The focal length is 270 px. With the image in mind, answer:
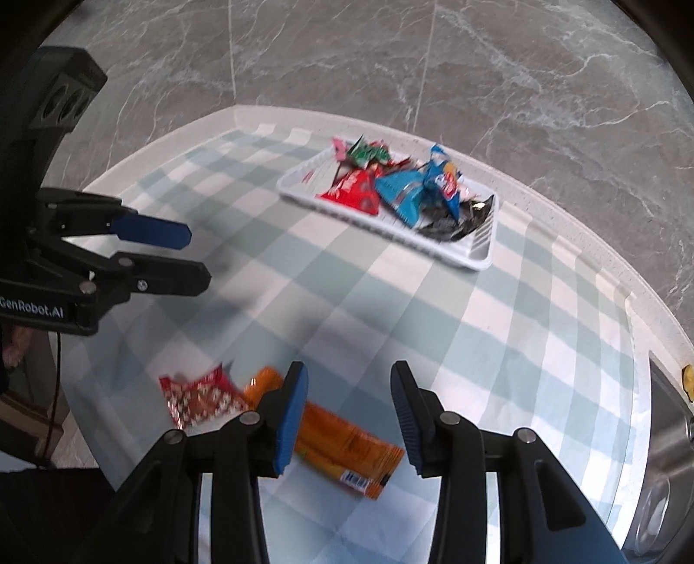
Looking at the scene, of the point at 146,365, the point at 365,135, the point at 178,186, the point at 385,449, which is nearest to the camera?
the point at 385,449

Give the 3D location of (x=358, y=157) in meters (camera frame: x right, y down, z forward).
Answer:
(0.013, -0.183, 0.305)

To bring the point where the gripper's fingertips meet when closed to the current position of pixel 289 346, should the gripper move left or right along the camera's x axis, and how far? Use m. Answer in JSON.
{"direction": "left", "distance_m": 0.051}

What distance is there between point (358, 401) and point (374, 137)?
1.399 feet

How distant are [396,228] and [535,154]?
10.76 inches

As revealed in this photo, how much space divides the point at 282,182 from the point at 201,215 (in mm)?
121

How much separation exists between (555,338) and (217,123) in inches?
30.61

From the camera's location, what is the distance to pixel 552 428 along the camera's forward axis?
17.9 centimetres

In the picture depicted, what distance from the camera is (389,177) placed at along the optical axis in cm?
30.0

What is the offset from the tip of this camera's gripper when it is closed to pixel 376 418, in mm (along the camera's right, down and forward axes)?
(21, 55, 61)

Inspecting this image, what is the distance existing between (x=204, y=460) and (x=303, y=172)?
1.180 feet

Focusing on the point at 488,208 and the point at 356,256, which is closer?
the point at 356,256

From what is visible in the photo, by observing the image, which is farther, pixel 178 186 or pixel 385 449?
pixel 178 186

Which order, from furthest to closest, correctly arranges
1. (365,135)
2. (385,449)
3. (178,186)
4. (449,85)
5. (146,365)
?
(365,135) > (178,186) > (449,85) > (146,365) > (385,449)

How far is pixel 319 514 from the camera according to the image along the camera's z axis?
14.4cm

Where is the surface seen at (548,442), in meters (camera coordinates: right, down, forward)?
(0.190, 0.135, 0.171)

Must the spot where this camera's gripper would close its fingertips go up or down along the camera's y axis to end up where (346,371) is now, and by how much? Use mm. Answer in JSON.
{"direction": "down", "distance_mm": 21}

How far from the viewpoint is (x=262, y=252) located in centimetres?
27.9

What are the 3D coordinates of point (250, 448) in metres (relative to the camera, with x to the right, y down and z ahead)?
(-0.031, 0.047, 0.070)

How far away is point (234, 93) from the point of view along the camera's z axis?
0.47m

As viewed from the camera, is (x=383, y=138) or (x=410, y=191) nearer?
(x=410, y=191)

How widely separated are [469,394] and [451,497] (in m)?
0.18

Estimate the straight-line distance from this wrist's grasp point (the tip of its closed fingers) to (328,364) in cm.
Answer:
8.8

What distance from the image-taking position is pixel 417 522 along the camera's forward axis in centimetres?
14.1

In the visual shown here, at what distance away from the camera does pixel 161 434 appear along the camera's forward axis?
6.29 inches

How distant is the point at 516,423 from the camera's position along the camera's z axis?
0.18m

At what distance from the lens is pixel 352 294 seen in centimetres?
25.6
